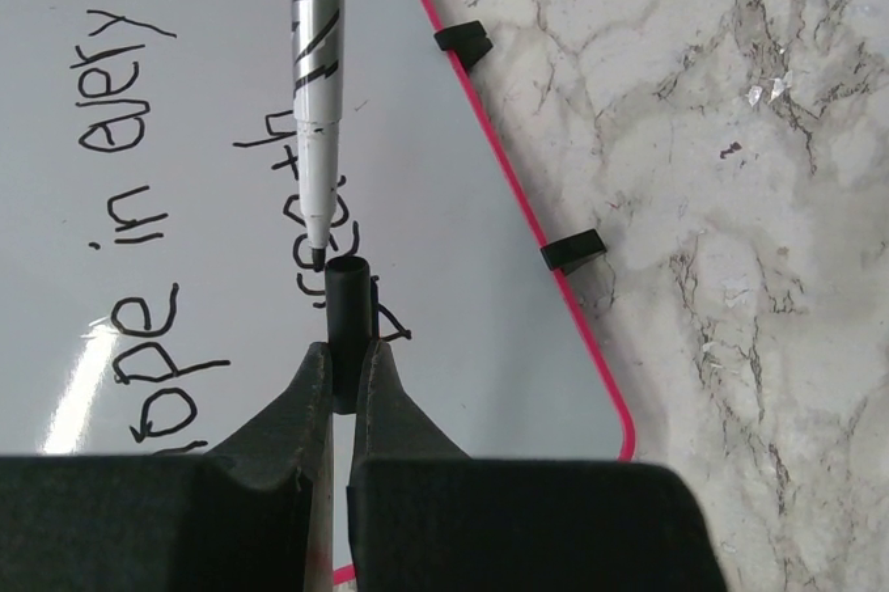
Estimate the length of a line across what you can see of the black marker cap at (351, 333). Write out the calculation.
Actual size ≈ 1.1 cm
Edges: (327, 335), (374, 333)
Apparent size = √((374 - 327)² + (335 - 333)²) = 47 px
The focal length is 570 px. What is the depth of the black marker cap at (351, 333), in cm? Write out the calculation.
Depth = focal length · actual size / apparent size = 570 · 1.1 / 47 = 13.3 cm
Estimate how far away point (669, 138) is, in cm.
28.8
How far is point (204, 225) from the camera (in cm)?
29.5
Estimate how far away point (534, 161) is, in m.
0.342
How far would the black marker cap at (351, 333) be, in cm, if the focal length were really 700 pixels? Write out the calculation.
Depth = focal length · actual size / apparent size = 700 · 1.1 / 47 = 16.4 cm
